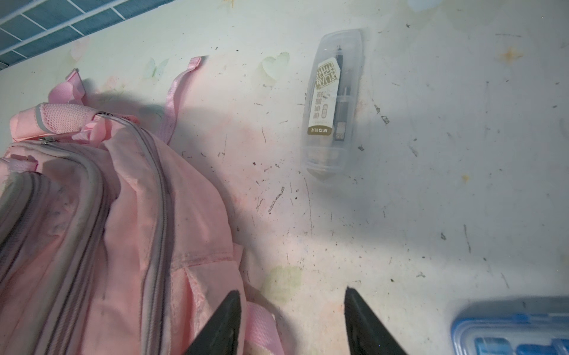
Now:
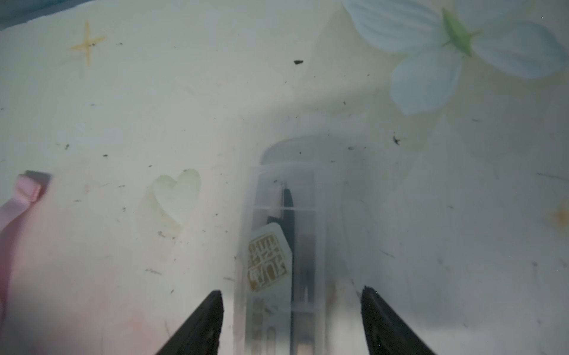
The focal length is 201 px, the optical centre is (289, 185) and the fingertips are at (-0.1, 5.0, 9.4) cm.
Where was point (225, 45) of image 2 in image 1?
out of view
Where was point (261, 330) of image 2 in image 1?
[320, 106]
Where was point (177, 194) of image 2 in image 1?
[275, 65]
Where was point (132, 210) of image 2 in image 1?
[249, 75]
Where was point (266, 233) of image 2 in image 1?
[327, 62]
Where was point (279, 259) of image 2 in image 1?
[333, 73]
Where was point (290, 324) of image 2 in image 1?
[335, 104]
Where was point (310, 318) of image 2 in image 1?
[346, 106]
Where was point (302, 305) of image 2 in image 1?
[343, 97]
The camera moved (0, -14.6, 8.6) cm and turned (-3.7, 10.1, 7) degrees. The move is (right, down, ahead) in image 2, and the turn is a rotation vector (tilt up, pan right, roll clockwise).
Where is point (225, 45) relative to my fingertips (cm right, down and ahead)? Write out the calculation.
Same point in image 1: out of view, so can't triangulate
Depth ≈ 13.7 cm
Right of the camera ≈ -4.4 cm
Down from the camera ≈ -9.0 cm
From the fingertips = (right, down, depth) − fingertips = (-4.4, -9.0, 13.7) − (-0.1, 5.0, 9.4) = (-4.3, -14.0, 4.3) cm
Between the fingers? no
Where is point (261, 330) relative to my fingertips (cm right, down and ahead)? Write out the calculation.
Same point in image 1: (320, 106)
Lens distortion: small
Without the rotation = (320, 106) rotated by (3.7, -10.1, -7) degrees = (274, 90)
Shift in y = 90 − 330 = -240 px
Pixels from centre = 90 − 185 = -95 px
Depth = (focal length × move down − pixels from centre × move ahead) ÷ shift = (201 × (-14.6) − (-95) × 8.6) ÷ (-240) = (-2934.6 − (-817)) ÷ (-240) = -2117.6 ÷ (-240) = 8.8 cm
Right of the camera ≈ -1.2 cm
Down from the camera ≈ 6.0 cm
From the fingertips = (right, down, depth) − fingertips = (-1.2, 6.0, 8.8) − (-0.1, 5.0, 9.4) = (-1.1, 1.0, -0.6) cm
Between the fingers? yes
